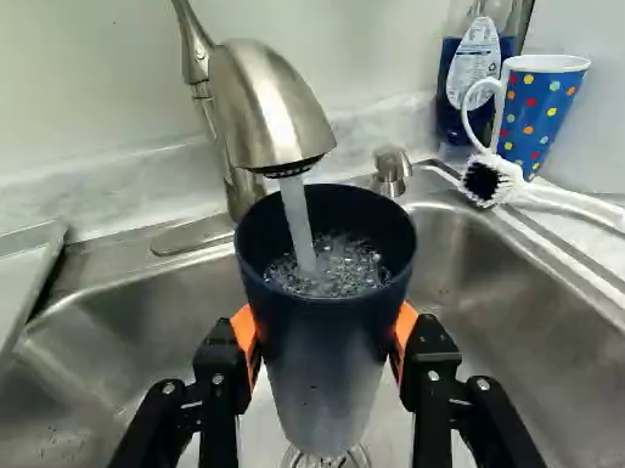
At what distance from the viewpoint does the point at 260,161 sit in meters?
0.129

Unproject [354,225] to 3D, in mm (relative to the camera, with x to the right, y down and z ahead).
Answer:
(22, -4, 149)

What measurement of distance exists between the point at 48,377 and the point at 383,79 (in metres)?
0.554

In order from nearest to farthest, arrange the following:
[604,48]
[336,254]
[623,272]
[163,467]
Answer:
[163,467] → [336,254] → [623,272] → [604,48]

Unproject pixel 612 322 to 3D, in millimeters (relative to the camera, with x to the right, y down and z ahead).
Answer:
(254, 75, 229)

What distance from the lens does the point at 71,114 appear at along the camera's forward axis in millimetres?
364

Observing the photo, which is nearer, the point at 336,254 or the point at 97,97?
the point at 336,254

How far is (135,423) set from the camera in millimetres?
103

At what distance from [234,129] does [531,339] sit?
0.369 metres

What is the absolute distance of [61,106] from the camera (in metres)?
0.357

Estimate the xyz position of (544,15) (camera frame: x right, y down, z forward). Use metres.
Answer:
(0.295, -0.278, 0.367)

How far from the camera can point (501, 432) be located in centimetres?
9.3

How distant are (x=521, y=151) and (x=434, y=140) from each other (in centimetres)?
14.6

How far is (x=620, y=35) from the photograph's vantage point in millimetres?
293

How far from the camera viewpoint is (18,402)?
264mm

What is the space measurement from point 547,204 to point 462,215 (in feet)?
0.317

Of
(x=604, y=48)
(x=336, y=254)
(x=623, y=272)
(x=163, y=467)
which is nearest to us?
(x=163, y=467)

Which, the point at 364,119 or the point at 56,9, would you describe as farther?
the point at 364,119

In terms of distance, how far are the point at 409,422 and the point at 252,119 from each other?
1.144 ft

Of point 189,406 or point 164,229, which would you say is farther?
point 164,229

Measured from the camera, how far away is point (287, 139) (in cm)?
12.8

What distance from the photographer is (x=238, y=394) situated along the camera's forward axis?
0.126m

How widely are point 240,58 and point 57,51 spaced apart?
0.325 metres
